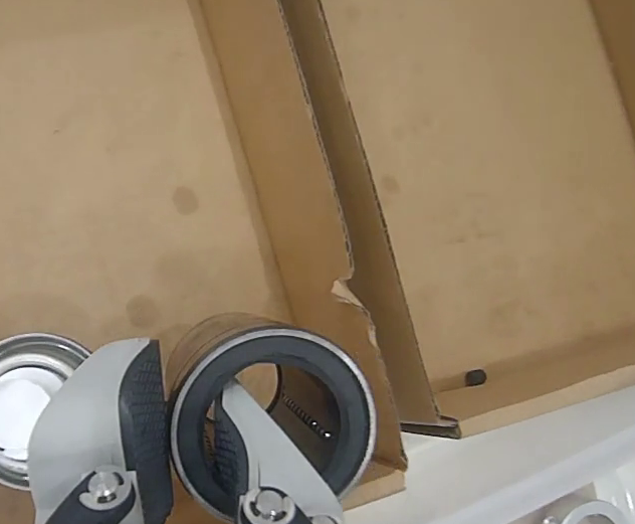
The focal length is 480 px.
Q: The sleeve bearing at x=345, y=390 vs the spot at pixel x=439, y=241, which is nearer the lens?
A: The sleeve bearing at x=345, y=390.
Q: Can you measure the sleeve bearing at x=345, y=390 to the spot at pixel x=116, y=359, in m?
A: 0.061 m.
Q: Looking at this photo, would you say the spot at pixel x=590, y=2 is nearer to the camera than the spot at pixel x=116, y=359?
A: No.
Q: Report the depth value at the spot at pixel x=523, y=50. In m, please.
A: 0.326 m.
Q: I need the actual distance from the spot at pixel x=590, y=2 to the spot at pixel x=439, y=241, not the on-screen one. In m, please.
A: 0.183 m.
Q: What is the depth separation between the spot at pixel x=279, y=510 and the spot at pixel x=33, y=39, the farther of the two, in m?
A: 0.144 m.
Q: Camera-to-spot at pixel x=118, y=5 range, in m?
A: 0.247 m.
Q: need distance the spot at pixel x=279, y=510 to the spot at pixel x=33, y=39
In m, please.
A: 0.247 m.
